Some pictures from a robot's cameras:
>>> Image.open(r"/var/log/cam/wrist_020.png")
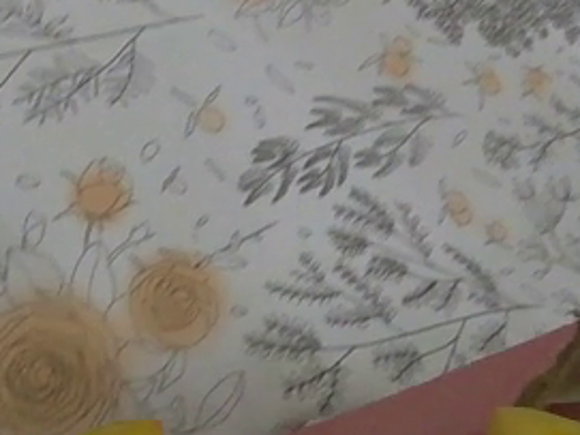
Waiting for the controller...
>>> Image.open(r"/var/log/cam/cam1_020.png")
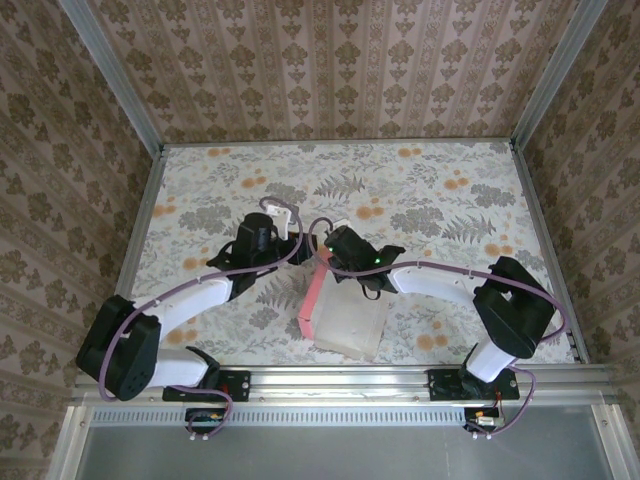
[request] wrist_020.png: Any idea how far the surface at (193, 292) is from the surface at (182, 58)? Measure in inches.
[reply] 3.3 inches
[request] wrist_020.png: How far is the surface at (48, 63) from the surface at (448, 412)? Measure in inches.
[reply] 6.6 inches
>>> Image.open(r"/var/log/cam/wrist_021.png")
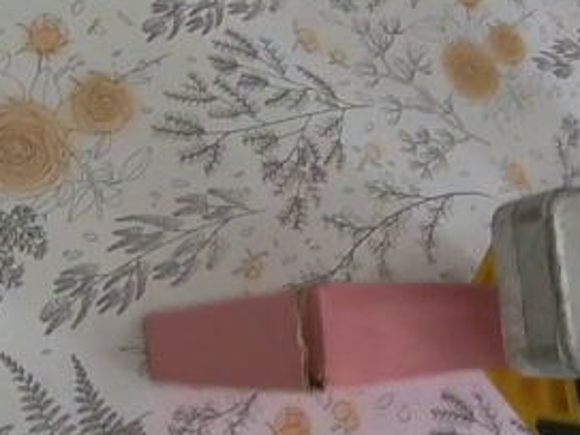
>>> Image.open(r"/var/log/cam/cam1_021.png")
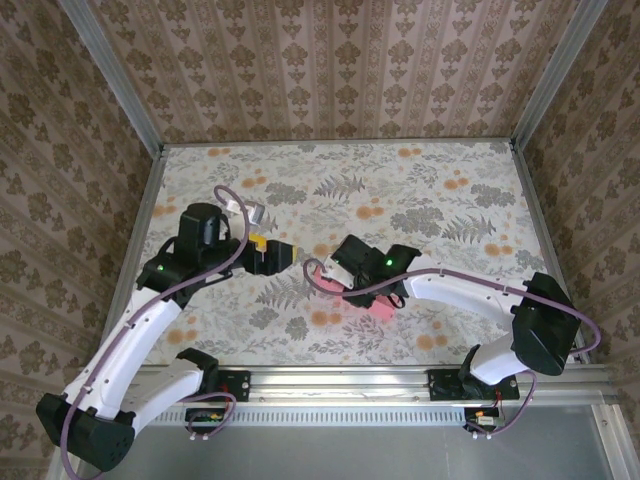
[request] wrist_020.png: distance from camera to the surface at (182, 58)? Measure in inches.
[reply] 11.1 inches
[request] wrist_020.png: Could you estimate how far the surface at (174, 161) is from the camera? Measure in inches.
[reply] 10.4 inches
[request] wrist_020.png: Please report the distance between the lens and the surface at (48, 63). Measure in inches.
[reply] 10.1 inches
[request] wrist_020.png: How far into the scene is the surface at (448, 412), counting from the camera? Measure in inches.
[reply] 6.1 inches
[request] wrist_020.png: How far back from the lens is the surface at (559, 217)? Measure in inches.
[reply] 13.2 inches
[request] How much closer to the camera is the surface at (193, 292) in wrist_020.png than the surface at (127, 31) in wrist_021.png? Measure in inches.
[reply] 5.2 inches
